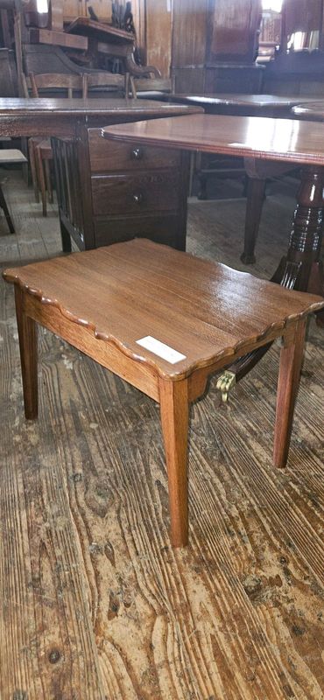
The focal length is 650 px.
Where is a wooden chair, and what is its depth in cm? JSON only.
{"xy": [44, 144], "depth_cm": 375.0}
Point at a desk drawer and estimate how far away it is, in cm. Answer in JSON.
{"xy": [127, 155], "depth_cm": 255.8}
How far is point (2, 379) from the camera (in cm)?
222.8
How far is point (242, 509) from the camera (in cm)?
174.4
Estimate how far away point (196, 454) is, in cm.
190.9
